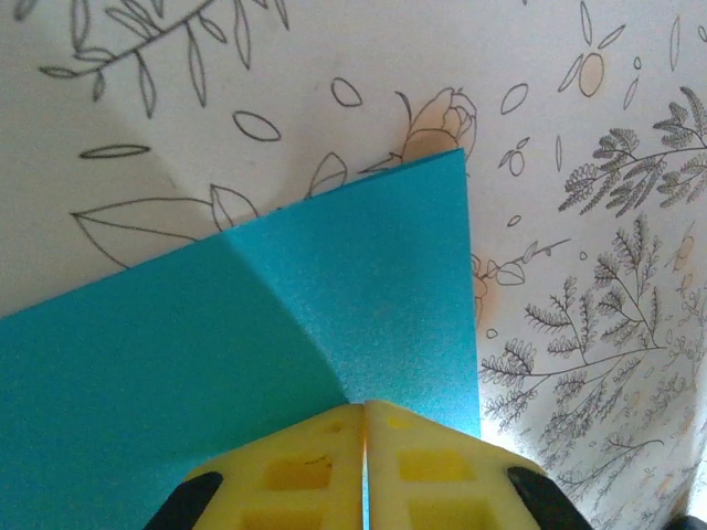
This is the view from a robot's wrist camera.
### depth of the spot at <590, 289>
About 5 in

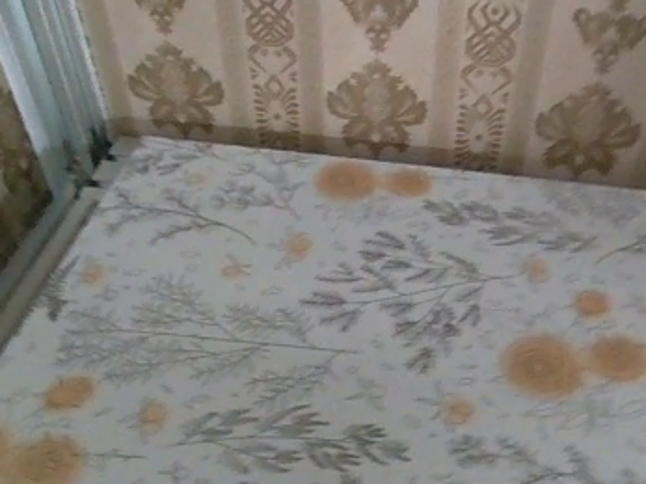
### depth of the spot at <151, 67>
About 20 in

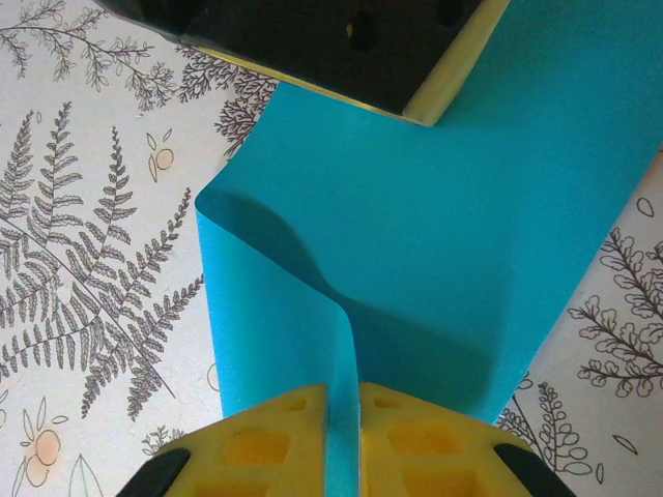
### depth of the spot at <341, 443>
About 4 in

